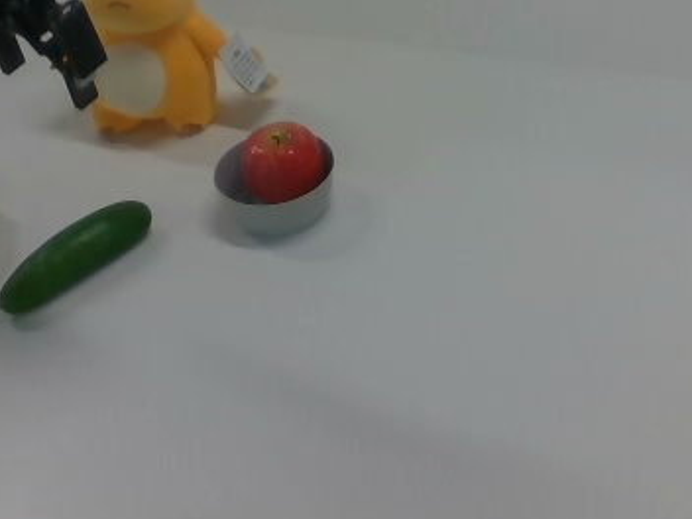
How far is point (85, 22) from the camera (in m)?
0.91
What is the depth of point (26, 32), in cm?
92.2
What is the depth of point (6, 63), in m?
1.01
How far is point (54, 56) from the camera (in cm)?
92.9
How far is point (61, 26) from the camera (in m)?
0.89
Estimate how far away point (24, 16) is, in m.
0.92
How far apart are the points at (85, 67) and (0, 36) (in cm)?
11.8
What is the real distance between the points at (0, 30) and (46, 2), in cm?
10.3
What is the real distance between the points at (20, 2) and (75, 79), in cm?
7.6
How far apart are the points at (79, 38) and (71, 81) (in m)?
0.05
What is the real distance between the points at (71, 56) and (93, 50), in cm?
2.2
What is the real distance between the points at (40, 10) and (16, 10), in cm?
2.6
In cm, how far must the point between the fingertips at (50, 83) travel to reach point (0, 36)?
5.7
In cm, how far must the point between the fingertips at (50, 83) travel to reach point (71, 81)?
5.8
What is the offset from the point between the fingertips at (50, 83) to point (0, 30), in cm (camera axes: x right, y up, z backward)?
-4.1, 4.4, 0.1
